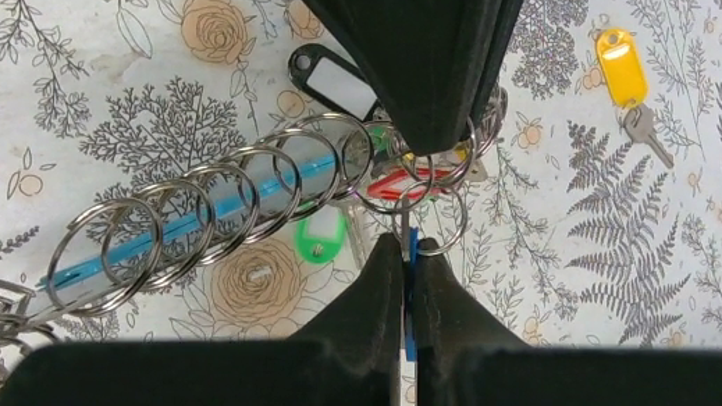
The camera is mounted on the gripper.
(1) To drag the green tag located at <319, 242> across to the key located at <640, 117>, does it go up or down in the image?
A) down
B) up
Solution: B) up
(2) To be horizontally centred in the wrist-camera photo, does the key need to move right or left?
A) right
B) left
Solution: B) left
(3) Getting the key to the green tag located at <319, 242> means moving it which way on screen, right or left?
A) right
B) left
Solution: B) left
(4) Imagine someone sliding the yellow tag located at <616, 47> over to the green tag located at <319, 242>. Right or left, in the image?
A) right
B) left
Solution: B) left
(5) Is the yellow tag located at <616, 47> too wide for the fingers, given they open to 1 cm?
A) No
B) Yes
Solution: B) Yes
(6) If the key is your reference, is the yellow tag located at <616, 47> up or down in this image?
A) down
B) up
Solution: B) up
